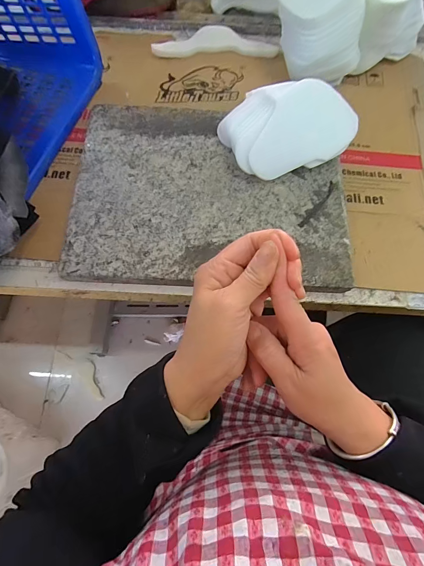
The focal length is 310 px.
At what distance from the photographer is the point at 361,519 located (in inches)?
7.80

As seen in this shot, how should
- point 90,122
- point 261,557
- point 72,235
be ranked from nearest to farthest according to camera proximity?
point 261,557, point 72,235, point 90,122

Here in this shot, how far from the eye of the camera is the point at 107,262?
1.398 ft

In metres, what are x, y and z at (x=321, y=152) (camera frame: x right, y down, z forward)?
(0.159, -0.190, 0.457)

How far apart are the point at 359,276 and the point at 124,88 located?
517 millimetres

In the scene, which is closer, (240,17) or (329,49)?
(329,49)

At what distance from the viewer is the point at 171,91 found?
56.3 cm

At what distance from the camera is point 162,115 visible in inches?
20.14

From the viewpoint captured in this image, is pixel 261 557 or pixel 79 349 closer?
pixel 261 557

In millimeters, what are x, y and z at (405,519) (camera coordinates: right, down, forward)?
(125, 152, 202)

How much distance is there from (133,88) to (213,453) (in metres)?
0.60

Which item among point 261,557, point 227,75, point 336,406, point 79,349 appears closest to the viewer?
point 261,557

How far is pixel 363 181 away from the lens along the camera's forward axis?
50.6 centimetres

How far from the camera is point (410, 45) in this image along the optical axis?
0.59 metres

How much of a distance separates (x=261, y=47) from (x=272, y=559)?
72.2 cm

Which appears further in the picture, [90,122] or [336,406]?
[90,122]

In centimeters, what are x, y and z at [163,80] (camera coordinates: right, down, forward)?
(-8.8, -36.8, 57.2)

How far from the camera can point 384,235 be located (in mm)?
472

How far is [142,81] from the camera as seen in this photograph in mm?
571

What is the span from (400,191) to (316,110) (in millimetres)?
186

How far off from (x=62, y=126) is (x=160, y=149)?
18.4 cm

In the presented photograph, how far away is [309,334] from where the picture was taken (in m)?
0.24

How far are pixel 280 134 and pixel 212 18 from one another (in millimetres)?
354
